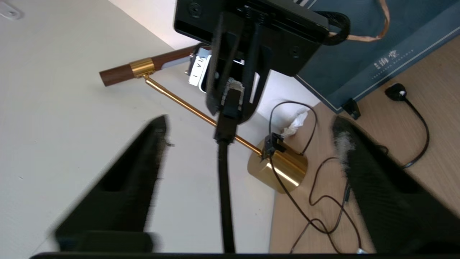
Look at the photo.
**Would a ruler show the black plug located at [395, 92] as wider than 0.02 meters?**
yes

